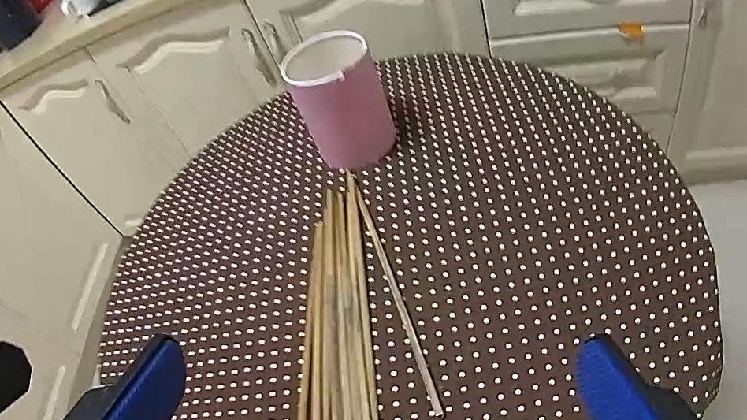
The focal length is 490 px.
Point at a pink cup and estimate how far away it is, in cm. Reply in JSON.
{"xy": [357, 120], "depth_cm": 42.5}
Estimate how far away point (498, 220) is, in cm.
38.6
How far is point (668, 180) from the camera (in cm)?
36.0
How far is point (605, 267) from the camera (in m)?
0.332
